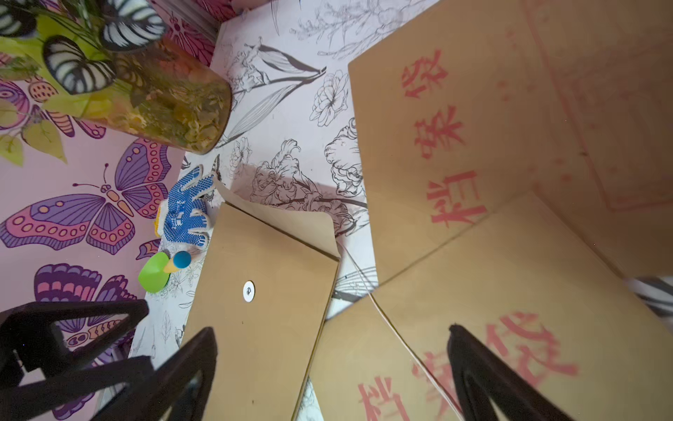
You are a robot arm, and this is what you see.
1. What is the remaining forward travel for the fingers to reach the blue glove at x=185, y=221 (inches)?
12.2
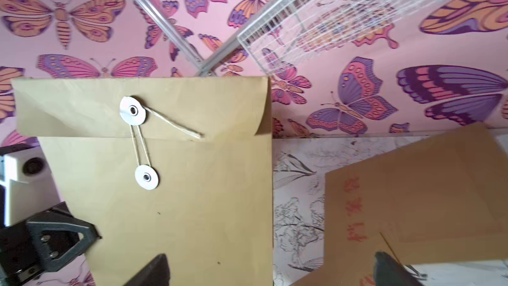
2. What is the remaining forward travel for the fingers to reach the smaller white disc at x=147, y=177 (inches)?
4.2
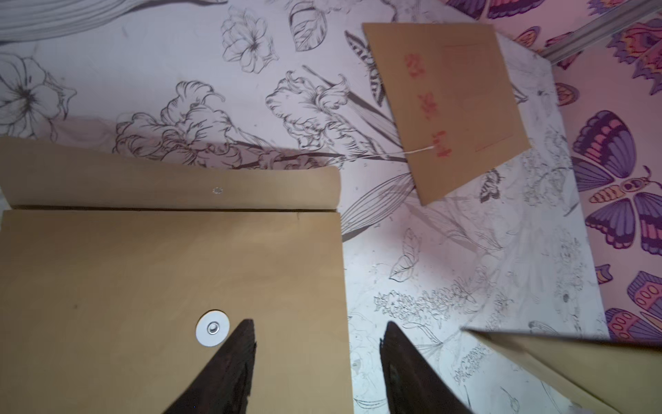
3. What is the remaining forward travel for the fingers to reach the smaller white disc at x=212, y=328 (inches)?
2.3
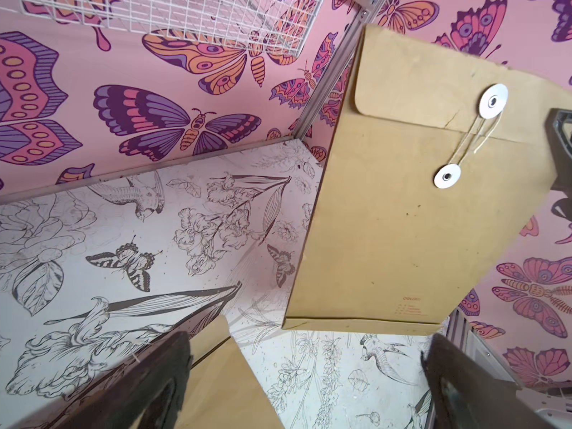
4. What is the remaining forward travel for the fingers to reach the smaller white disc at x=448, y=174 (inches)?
5.8
